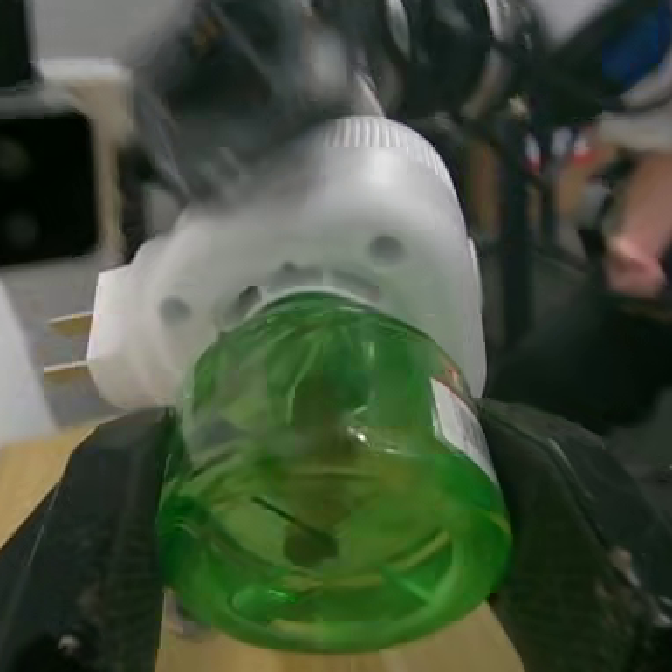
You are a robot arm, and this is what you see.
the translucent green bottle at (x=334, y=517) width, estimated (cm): 3.8
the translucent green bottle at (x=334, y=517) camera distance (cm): 7.5
